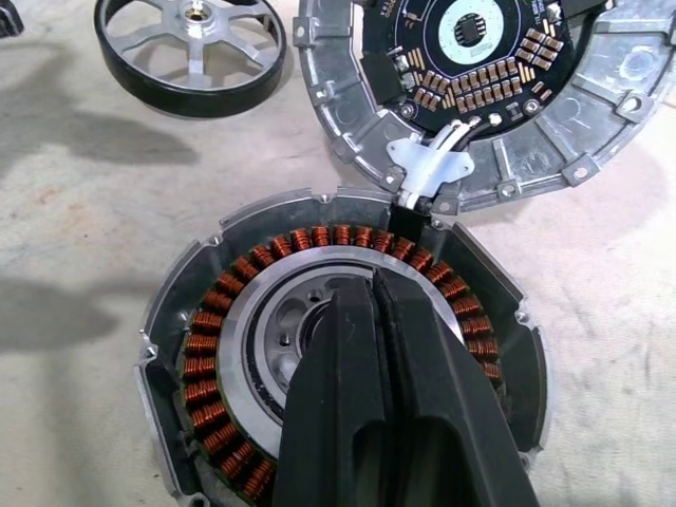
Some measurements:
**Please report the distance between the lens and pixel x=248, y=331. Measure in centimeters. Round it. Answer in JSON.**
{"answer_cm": 10}

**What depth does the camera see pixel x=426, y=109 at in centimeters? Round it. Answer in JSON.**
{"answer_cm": 11}

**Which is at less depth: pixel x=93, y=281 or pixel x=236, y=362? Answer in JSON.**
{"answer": "pixel x=236, y=362"}

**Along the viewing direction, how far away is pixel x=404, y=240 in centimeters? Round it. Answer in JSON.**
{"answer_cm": 12}

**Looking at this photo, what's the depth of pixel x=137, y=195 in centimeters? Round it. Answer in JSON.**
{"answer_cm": 16}

